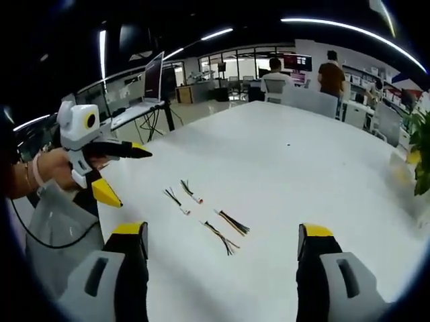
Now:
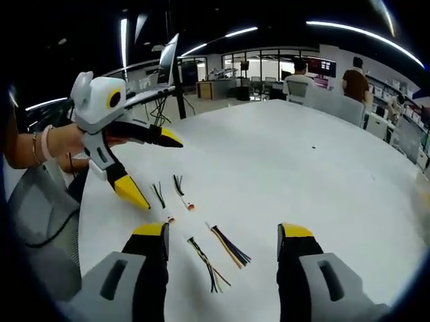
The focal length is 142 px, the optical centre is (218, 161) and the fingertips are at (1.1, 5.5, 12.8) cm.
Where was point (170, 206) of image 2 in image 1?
[185, 203]
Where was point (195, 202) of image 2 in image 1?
[203, 197]
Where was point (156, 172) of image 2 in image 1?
[165, 179]
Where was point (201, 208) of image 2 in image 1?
[208, 200]
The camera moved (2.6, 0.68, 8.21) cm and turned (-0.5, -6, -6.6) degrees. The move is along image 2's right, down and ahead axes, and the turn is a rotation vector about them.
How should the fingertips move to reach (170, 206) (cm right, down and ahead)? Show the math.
In image 1: (185, 203)
Lens distortion: small
With the camera's turn undone = (185, 203) rotated by (0.5, 6, 6.6) degrees = (196, 198)
Parallax in x = 196 − 170 = 26 px
Pixels from centre = 196 − 218 = -22 px
Depth = (focal length × move right − pixels from centre × move ahead) / parallax = (142 × 2.6 − (-22) × 8.21) / 26 = (369.2 − (-180.62)) / 26 = 549.82 / 26 = 21.1 cm
Right of the camera ≈ -7.7 cm
Down from the camera ≈ 7.4 cm
Offset = (right, down, depth) − fingertips = (-7.7, 7.4, 21.1) − (1.1, 5.5, 12.8) = (-8.8, 1.9, 8.3) cm
Between the fingers? no
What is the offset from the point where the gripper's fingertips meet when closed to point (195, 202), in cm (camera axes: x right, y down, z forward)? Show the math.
In image 1: (203, 197)
Lens distortion: small
With the camera's turn undone = (203, 197) rotated by (0.5, 6, 6.6) degrees = (214, 194)
Parallax in x = 214 − 195 = 19 px
Pixels from centre = 214 − 218 = -4 px
Depth = (focal length × move right − pixels from centre × move ahead) / parallax = (142 × 2.6 − (-4) × 8.21) / 19 = (369.2 − (-32.84)) / 19 = 402.04 / 19 = 21.2 cm
Right of the camera ≈ -3.6 cm
Down from the camera ≈ 6.5 cm
Offset = (right, down, depth) − fingertips = (-3.6, 6.5, 21.2) − (1.1, 5.5, 12.8) = (-4.7, 1.0, 8.4) cm
Between the fingers? no
